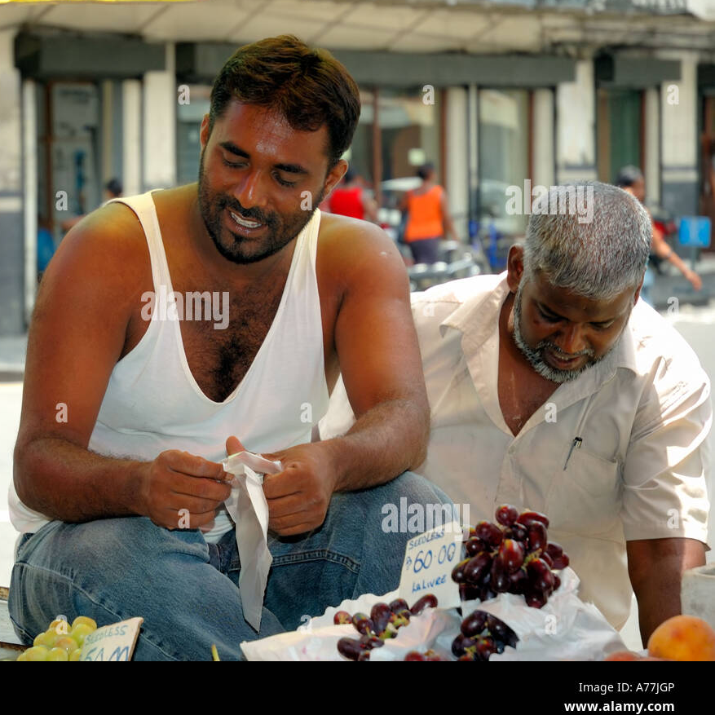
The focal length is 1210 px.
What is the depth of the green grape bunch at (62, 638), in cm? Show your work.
Endpoints: (17, 660), (96, 623)
Physical size: about 14.6 cm
Size in the image = sqrt((96 - 17)^2 + (660 - 623)^2) = 87 px
Depth = focal length * physical size / size in the image = 1210 * 14.6 / 87 = 203.1 cm
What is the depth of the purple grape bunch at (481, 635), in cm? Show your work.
Endpoints: (452, 642), (518, 642)
Physical size: about 9.6 cm
Size in the image = 518 - 452 = 66 px
Depth = focal length * physical size / size in the image = 1210 * 9.6 / 66 = 176.0 cm
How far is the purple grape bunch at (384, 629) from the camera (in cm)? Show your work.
Endpoints: (334, 624), (437, 601)
Physical size: about 16.2 cm
Size in the image = sqrt((437 - 334)^2 + (624 - 601)^2) = 106 px
Depth = focal length * physical size / size in the image = 1210 * 16.2 / 106 = 184.9 cm
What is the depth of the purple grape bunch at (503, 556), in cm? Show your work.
Endpoints: (455, 565), (568, 565)
Physical size: about 16.9 cm
Size in the image = 568 - 455 = 113 px
Depth = focal length * physical size / size in the image = 1210 * 16.9 / 113 = 181.0 cm
